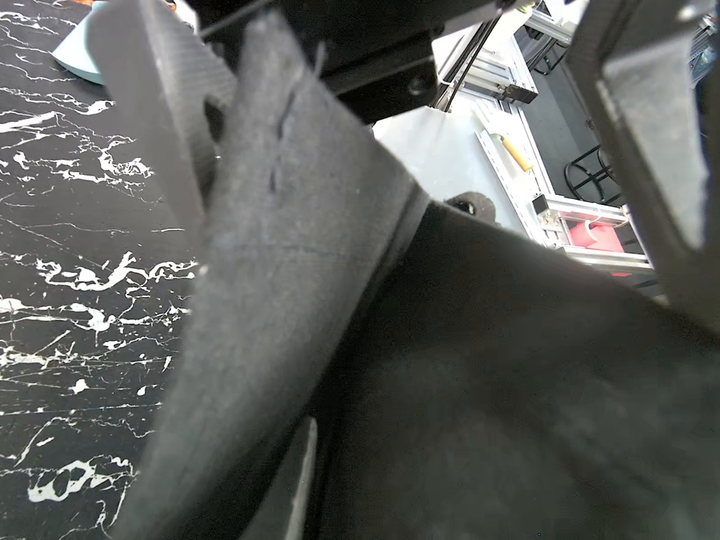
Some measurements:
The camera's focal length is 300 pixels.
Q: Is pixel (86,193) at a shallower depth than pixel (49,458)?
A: no
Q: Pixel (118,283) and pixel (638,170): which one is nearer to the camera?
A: pixel (638,170)
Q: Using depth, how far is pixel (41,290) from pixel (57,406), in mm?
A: 107
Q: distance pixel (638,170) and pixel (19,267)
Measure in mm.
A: 445
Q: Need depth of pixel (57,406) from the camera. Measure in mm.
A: 255
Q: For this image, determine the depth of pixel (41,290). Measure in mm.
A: 278
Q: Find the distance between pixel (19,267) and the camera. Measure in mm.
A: 277
